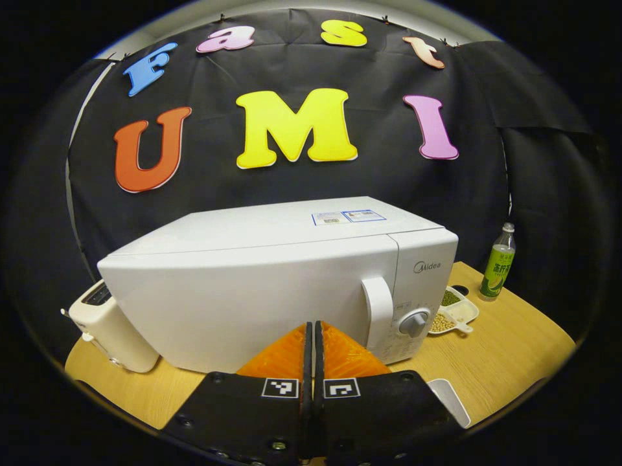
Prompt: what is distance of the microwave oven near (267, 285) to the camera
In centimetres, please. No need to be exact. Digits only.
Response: 16

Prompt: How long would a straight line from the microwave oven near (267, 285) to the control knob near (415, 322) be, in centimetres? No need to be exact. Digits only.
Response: 17

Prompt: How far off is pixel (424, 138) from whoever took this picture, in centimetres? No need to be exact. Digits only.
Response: 55

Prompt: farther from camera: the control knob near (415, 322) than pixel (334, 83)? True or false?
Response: false

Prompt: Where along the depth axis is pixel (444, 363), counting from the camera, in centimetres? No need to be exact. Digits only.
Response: 22

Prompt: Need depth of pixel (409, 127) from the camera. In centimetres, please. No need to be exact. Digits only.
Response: 55

